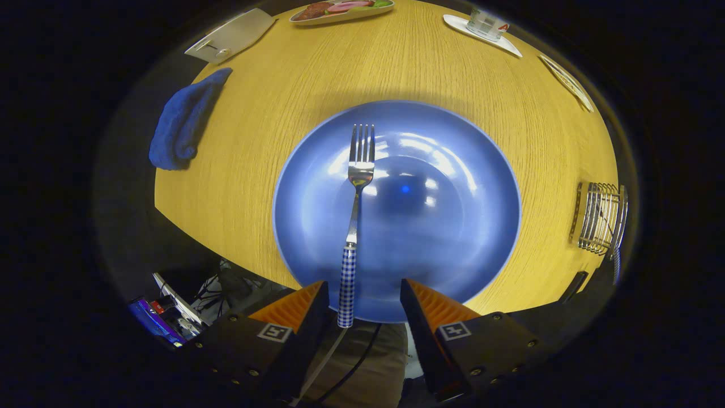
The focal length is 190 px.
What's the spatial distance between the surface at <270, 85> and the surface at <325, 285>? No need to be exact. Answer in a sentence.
They're about 278 mm apart.
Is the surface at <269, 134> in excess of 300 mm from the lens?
no
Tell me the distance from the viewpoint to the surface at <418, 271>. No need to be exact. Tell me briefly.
Approximately 160 mm.
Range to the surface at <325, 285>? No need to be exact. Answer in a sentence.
It's roughly 136 mm from the lens.
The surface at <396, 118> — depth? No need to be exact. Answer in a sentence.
I'd say 137 mm.
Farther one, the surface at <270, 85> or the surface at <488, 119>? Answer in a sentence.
The surface at <270, 85> is further away.
